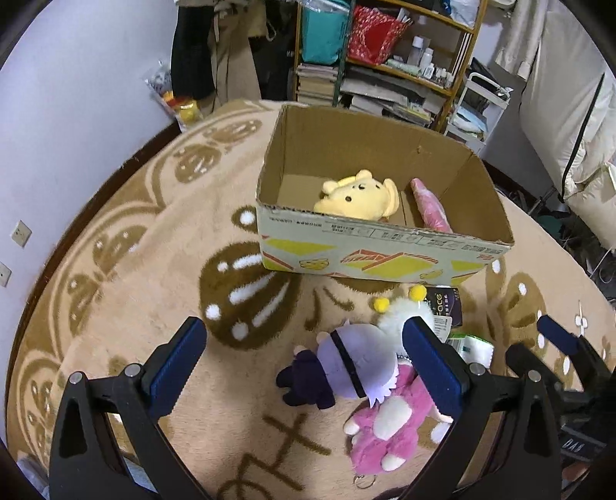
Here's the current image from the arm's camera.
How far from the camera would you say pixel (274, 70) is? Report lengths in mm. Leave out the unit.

867

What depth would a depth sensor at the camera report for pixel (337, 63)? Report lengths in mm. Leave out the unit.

739

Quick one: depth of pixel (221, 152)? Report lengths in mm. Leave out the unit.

360

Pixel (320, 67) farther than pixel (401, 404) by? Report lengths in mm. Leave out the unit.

603

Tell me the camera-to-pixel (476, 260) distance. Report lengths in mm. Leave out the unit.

193

